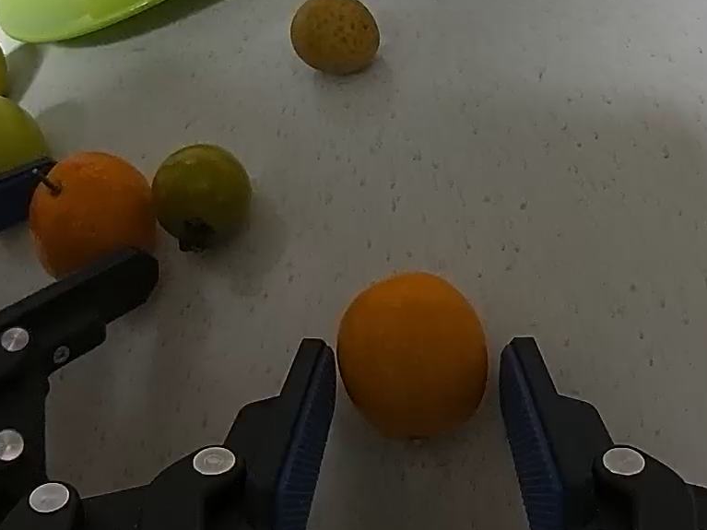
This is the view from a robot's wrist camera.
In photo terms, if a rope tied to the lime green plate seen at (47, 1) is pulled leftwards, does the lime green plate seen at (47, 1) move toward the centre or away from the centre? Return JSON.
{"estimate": "away from the centre"}
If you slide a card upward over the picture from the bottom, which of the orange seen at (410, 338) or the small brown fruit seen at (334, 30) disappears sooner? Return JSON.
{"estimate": "the orange"}
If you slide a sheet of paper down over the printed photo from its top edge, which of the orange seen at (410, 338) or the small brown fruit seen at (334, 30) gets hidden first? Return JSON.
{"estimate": "the small brown fruit"}
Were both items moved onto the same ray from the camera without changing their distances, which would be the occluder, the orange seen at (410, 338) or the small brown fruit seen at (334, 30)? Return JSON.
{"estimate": "the orange"}
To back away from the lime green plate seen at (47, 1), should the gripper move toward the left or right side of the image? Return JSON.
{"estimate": "right"}
